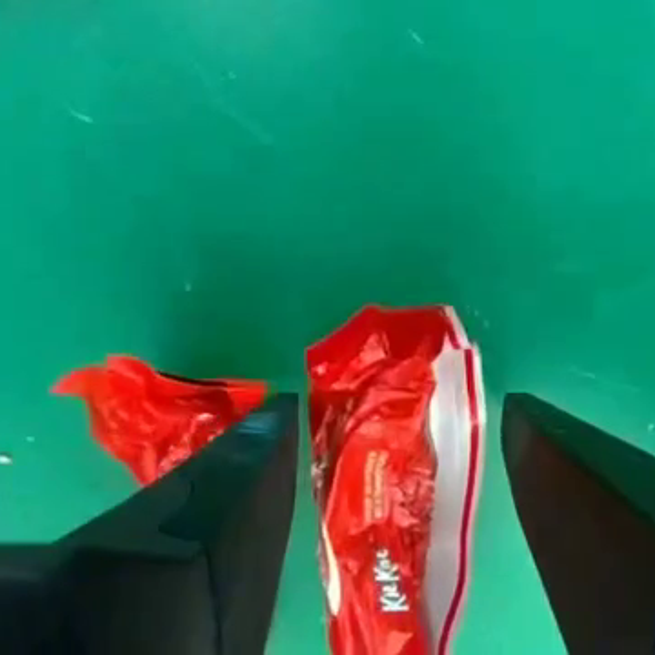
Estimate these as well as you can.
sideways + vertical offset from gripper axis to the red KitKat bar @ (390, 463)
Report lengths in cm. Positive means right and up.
(-0.6, 0.0)
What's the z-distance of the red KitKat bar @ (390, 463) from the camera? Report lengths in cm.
9.8
